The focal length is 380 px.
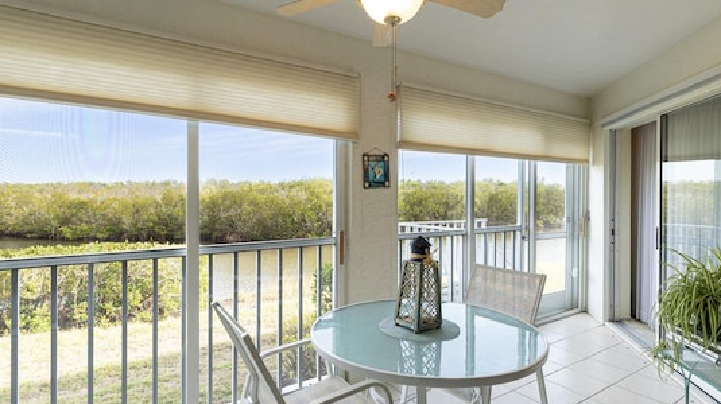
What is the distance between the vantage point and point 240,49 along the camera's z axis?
2.15 metres

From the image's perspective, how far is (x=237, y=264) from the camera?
7.69 ft

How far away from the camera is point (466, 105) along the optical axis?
313 cm

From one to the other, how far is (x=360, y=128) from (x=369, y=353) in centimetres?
157

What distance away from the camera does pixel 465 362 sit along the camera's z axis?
140cm

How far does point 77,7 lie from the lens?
5.78 feet

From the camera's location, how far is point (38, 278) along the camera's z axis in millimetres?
1835

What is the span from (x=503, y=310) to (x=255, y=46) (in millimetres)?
2131

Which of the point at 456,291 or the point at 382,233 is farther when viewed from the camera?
the point at 456,291

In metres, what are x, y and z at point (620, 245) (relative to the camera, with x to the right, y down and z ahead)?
(2.63, 0.44, 3.84)

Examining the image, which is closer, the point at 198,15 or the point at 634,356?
the point at 198,15

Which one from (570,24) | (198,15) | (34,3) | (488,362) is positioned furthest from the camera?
(570,24)

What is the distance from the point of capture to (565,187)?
4151mm

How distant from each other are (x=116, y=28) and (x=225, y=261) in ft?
4.38

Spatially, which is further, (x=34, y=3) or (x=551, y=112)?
(x=551, y=112)

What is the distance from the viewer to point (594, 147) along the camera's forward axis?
3.94 metres

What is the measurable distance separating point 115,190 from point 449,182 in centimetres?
243

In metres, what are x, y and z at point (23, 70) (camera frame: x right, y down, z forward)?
(-1.47, -0.57, 1.65)

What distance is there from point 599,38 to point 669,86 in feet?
2.17

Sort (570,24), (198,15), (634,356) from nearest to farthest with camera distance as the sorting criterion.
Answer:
(198,15), (570,24), (634,356)

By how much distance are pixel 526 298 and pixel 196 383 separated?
1922 mm

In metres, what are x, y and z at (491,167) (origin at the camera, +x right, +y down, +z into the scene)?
(1.22, -0.32, 3.54)

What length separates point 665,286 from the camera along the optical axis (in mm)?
2776
